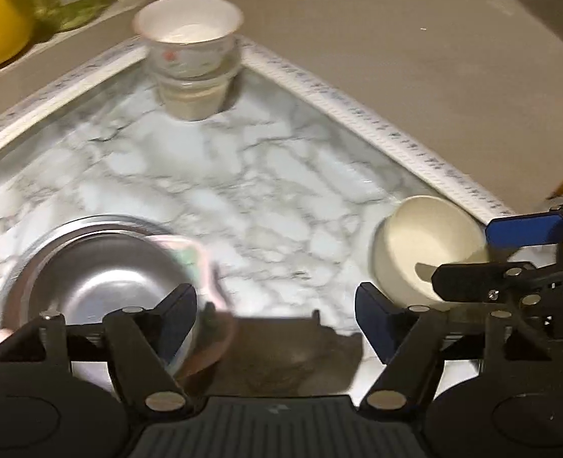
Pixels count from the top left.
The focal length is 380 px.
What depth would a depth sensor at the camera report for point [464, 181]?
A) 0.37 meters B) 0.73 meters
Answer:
A
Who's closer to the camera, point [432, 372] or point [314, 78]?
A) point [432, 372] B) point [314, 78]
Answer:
A
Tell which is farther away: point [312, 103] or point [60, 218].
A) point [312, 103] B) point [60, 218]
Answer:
A
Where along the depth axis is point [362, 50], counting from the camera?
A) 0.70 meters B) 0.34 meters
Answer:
B
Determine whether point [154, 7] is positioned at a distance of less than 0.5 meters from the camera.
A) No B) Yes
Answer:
B
